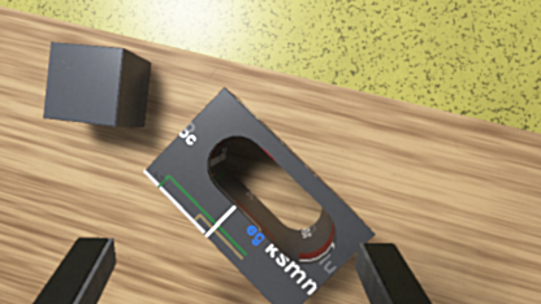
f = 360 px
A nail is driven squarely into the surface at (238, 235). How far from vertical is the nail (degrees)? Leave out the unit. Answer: 0
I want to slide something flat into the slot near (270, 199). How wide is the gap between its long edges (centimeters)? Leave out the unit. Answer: 3
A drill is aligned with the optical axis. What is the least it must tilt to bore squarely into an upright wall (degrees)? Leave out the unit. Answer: 86
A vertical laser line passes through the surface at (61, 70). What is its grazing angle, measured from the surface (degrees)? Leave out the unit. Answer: 90
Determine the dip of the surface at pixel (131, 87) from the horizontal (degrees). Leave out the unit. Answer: 90
